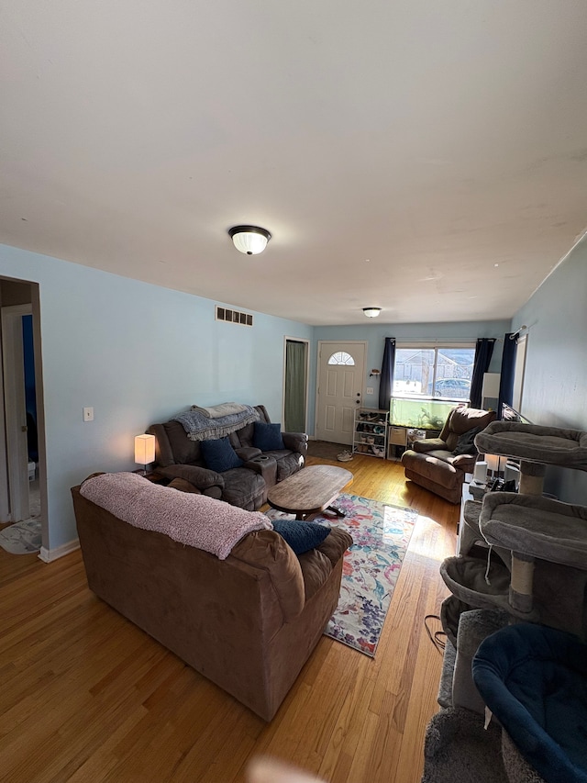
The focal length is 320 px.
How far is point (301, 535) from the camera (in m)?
1.767
